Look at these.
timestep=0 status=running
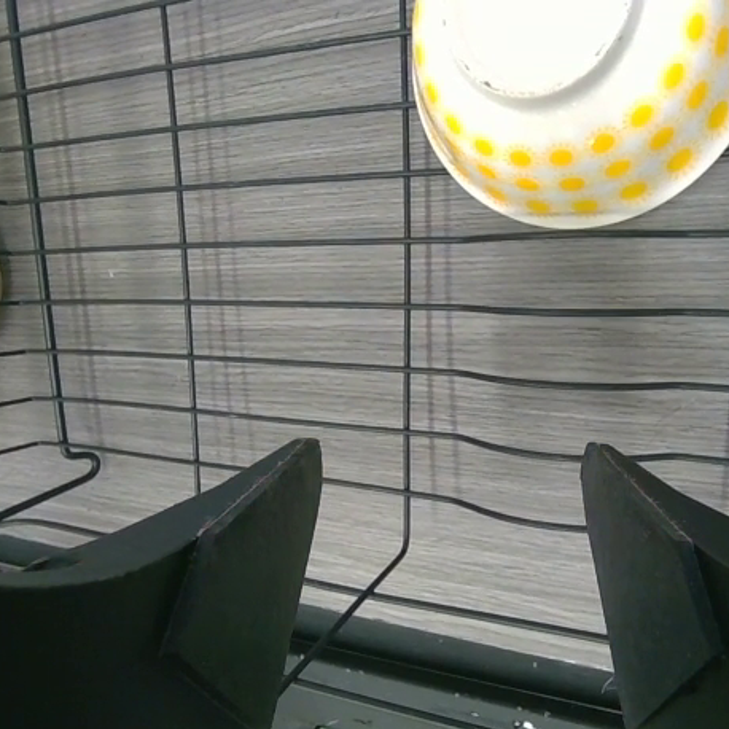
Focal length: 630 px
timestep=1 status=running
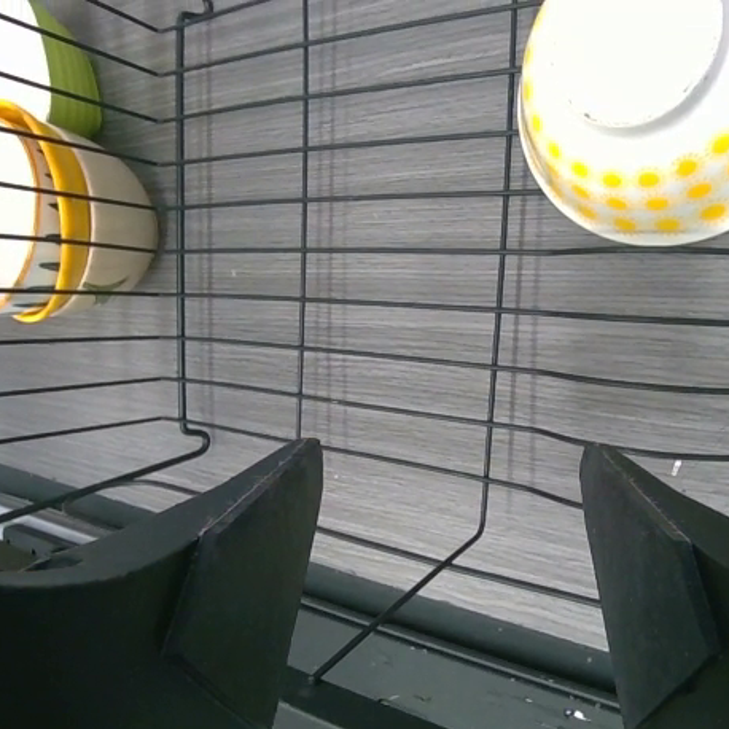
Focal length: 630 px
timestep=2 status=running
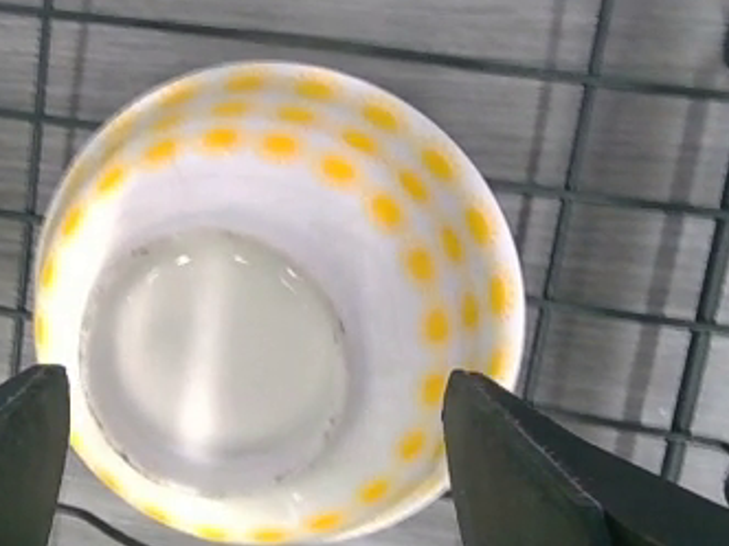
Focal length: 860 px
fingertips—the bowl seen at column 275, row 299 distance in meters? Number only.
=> 0.02
